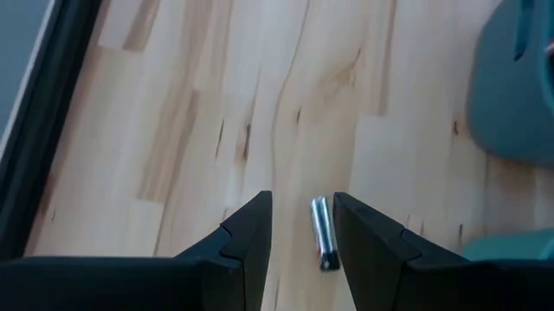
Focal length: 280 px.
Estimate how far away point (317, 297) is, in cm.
19.1
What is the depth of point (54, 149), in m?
0.21
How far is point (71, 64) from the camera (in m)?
0.22
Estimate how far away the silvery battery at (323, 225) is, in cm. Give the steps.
Real size ≈ 5.0 cm
Opposite edges: (318, 197), (331, 270)
Size in the image = √((331 - 318)² + (270 - 197)²) = 74 px
Depth = focal length × real size / size in the image = 280 × 5.0 / 74 = 18.9 cm
